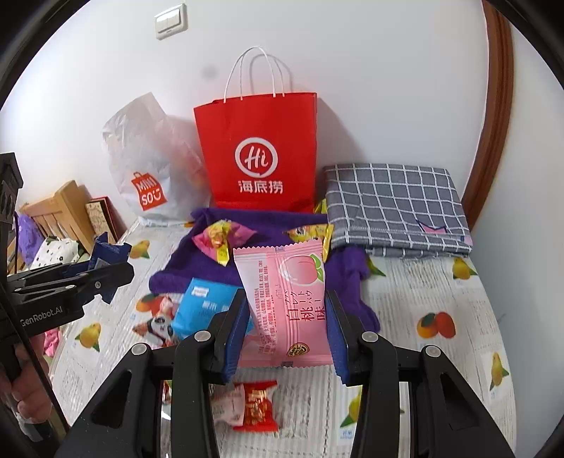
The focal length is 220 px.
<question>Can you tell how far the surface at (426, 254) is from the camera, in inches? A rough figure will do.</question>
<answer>15 in</answer>
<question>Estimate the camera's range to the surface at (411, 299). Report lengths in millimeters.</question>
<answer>319 mm</answer>
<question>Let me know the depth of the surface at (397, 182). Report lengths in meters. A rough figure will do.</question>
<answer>0.45 m</answer>
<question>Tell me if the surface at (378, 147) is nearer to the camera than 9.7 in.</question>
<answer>No</answer>
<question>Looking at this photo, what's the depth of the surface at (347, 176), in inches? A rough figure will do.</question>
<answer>19 in</answer>
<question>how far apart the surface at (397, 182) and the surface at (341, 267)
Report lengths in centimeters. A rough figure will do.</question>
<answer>26 cm</answer>
